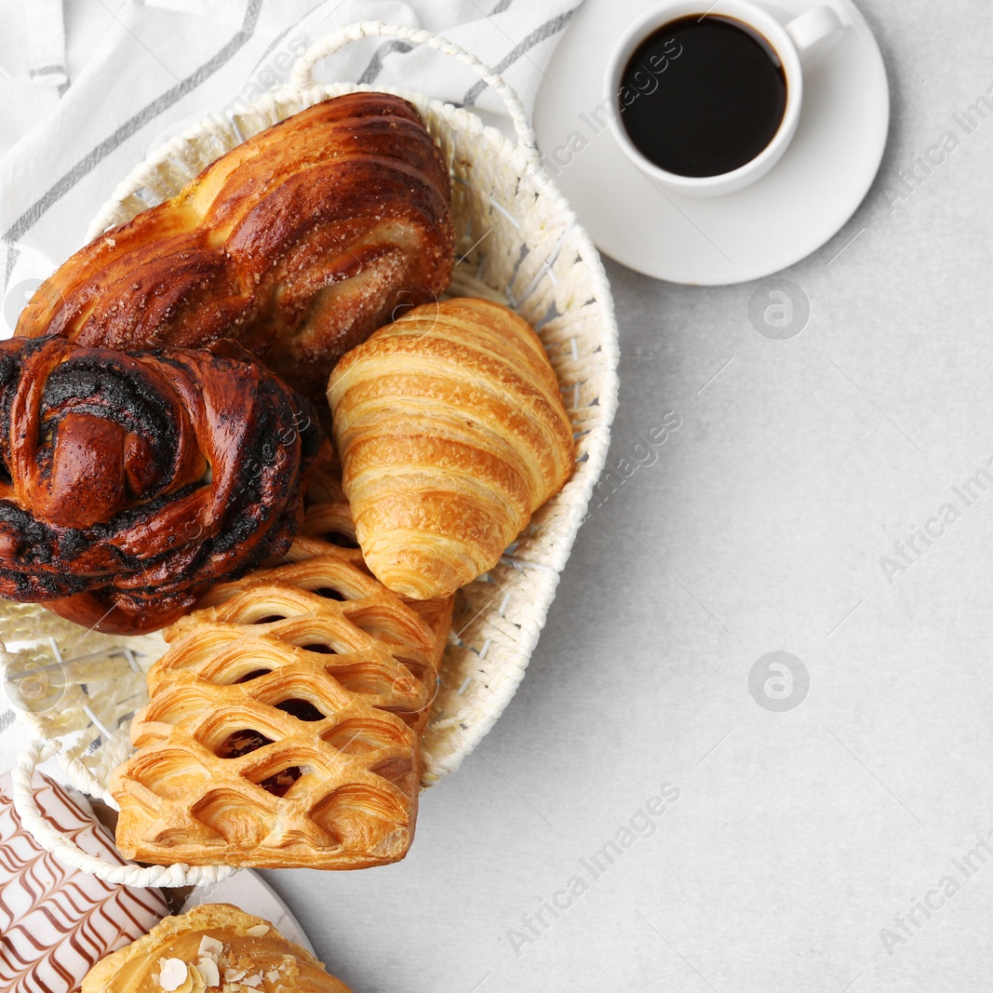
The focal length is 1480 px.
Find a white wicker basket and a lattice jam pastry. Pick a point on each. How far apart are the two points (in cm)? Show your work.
White wicker basket: pixel (493, 605), depth ~ 56.2 cm
Lattice jam pastry: pixel (286, 722), depth ~ 48.2 cm
Offset in the image plane ~ 7.0 cm
Depth offset = 56.2 - 48.2 = 8.0 cm
Straight-line distance = sqrt(offset in the image plane**2 + depth offset**2) = sqrt(7.0**2 + 8.0**2) = 10.6 cm
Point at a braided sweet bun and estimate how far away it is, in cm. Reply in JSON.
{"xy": [274, 248], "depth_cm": 49.1}
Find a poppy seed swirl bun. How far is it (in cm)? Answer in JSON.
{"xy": [116, 476], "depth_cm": 45.6}
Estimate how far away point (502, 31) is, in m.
0.588
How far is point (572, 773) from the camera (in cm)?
61.6
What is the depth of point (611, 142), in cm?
58.6
